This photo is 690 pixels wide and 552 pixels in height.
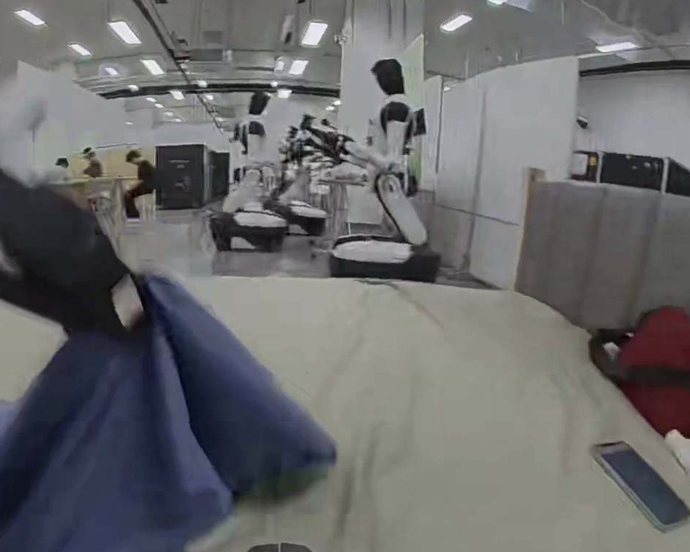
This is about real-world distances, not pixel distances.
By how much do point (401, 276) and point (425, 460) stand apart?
216.7cm

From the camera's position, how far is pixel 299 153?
12.642 feet

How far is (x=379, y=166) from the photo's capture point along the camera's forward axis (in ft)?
7.85

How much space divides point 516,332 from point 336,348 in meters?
0.40

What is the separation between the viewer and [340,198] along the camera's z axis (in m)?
4.11

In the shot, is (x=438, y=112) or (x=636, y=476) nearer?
(x=636, y=476)

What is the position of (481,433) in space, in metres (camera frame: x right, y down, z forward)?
(0.161, 0.171, 0.435)

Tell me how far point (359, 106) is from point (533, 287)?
511.8 cm

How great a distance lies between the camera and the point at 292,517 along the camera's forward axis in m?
0.28

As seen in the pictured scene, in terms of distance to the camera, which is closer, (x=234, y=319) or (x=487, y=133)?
(x=234, y=319)

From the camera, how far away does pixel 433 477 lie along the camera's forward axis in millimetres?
352

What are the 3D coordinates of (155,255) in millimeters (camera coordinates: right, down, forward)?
(-1832, -260, 3794)

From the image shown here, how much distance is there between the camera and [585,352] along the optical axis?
28.75 inches

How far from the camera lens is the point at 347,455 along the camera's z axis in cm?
36.9

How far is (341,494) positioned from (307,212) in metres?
4.66

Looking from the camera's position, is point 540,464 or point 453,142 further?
point 453,142

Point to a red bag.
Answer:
(679, 381)

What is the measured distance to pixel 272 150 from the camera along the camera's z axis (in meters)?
3.65
